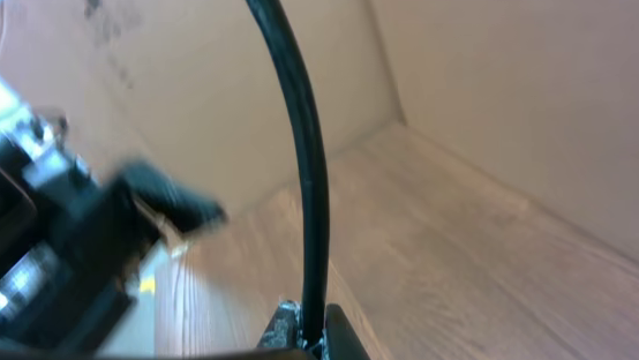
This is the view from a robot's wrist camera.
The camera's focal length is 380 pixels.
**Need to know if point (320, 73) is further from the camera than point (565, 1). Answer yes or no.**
Yes

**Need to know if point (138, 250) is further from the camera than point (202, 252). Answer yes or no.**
No

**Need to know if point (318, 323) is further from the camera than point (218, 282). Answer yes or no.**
No

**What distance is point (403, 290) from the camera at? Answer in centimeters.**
About 66.9 cm

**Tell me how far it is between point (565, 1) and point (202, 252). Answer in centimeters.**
About 91.6 cm

